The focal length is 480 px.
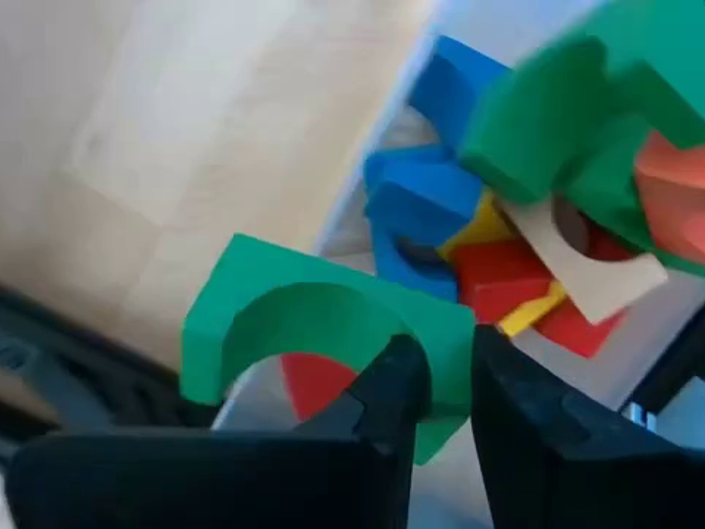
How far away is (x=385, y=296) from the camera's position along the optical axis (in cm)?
10.3

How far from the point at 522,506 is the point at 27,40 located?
0.228 m

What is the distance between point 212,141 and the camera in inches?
8.05

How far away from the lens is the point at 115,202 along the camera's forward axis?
0.211 m

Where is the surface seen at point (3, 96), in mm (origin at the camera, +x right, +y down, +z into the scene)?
(-138, -67, 196)

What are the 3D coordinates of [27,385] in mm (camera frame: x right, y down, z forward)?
(-152, 57, 229)

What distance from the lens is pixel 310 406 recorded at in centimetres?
18.0

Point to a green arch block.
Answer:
[295, 318]

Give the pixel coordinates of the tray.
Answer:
(351, 206)

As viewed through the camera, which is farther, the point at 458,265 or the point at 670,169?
the point at 458,265

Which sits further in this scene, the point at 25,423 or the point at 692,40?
the point at 25,423

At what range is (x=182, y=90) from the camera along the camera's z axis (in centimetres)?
19.7

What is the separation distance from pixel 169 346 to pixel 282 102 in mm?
128

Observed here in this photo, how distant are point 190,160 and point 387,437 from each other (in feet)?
0.585

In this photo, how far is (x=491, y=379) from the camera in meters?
0.079

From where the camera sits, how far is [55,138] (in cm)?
20.2

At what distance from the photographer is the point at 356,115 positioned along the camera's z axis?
0.203 metres

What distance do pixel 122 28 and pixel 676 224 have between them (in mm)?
208

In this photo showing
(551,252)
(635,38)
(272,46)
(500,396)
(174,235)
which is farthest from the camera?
(174,235)
